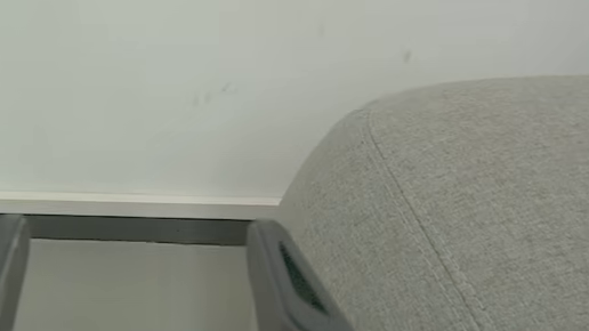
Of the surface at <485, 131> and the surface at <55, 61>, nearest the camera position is the surface at <485, 131>.
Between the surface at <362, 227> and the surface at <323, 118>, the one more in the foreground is the surface at <362, 227>.
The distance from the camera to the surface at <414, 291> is 24 cm.
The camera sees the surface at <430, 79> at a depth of 63 cm.
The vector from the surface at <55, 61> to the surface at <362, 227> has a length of 40 cm.
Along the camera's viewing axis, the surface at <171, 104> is 59 cm out.
